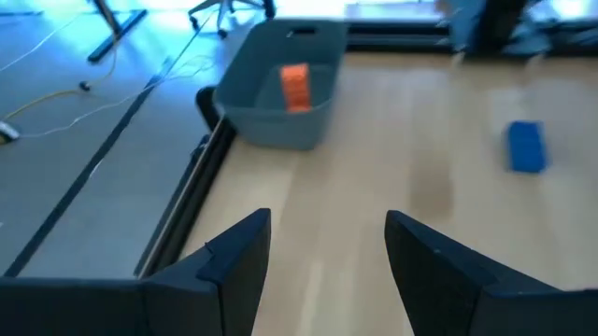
Q: what's the side-to-side gap from the fingers to the blue block
[1] 247 mm left
[2] 247 mm right
A: 2
Q: How far should the end effector advance along its axis to be level with the blue block?
[1] 127 mm
[2] 236 mm
[3] 440 mm
[4] 68 mm
A: 2
